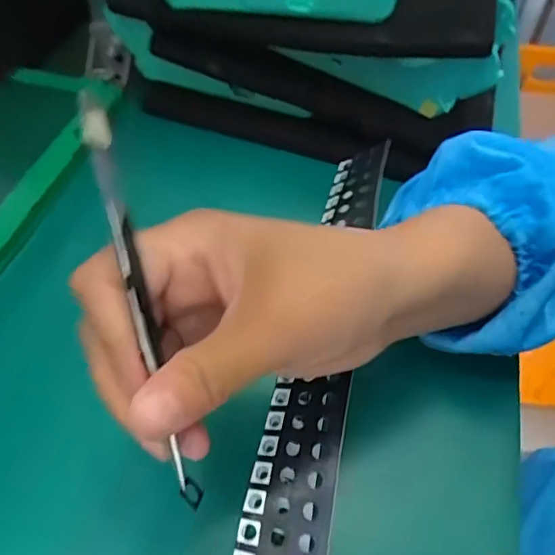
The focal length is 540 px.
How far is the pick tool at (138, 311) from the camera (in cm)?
17.2
